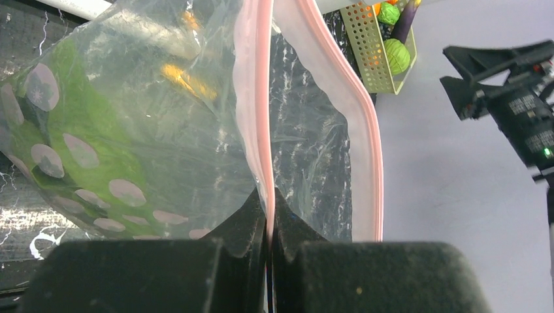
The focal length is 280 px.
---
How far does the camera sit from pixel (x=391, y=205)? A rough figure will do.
33 inches
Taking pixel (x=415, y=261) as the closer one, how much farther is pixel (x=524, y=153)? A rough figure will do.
14 inches
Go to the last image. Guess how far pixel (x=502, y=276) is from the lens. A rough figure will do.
25 inches
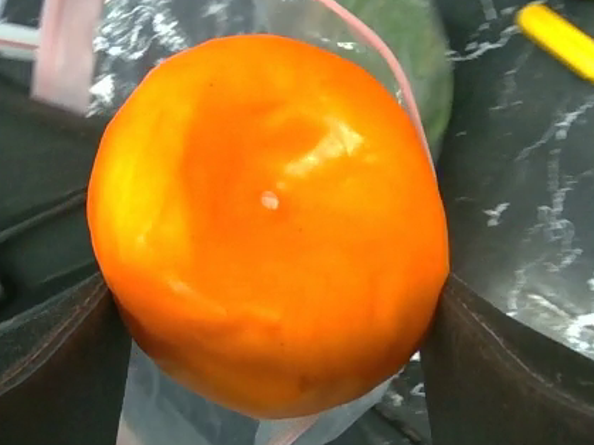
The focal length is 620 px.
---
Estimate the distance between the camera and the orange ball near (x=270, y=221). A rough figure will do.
5 inches
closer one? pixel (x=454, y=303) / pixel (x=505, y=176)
pixel (x=454, y=303)
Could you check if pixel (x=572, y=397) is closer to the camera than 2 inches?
no
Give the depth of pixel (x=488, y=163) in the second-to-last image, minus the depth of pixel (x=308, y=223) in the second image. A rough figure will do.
22 inches
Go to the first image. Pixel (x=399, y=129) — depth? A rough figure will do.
33 inches
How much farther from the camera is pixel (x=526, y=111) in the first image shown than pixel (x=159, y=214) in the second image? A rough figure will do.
11 inches
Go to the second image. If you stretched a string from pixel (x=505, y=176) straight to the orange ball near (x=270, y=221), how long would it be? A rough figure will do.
11 inches
